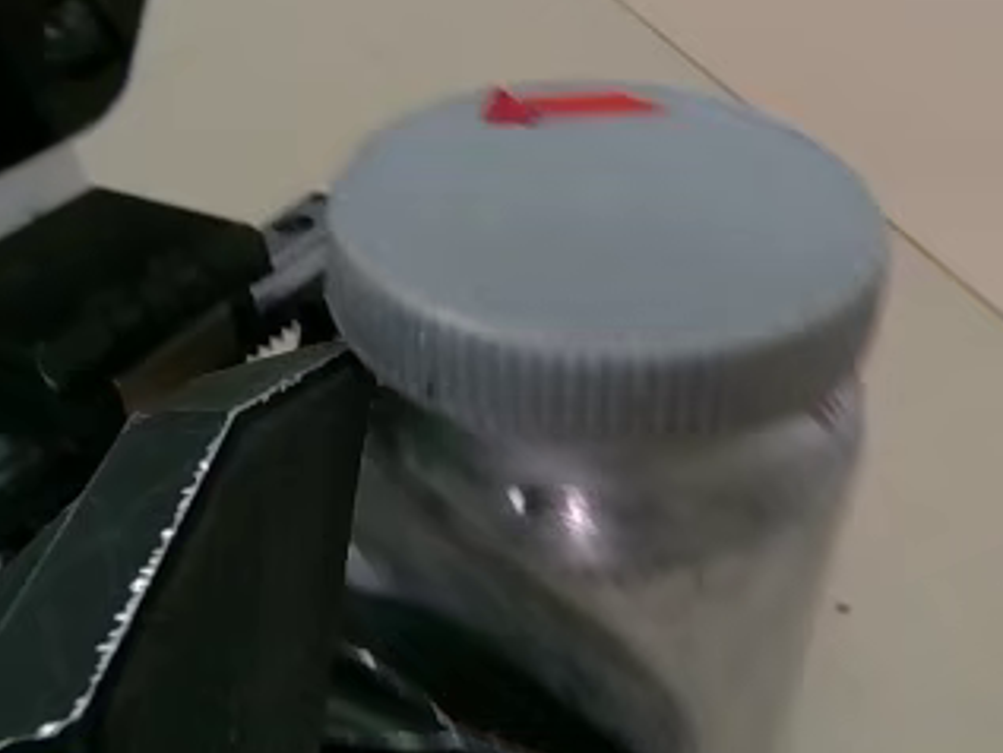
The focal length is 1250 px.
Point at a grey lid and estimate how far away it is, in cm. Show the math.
Pixel: (564, 264)
Edge pixels: (330, 261), (884, 261)
Apparent size = 884 − 330 = 554 px
Physical size ≈ 4.5 cm
Depth = focal length × physical size ÷ apparent size = 1250 × 4.5 ÷ 554 = 10.2 cm
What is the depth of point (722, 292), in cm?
9.6
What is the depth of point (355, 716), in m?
0.113
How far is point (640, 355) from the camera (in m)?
0.090
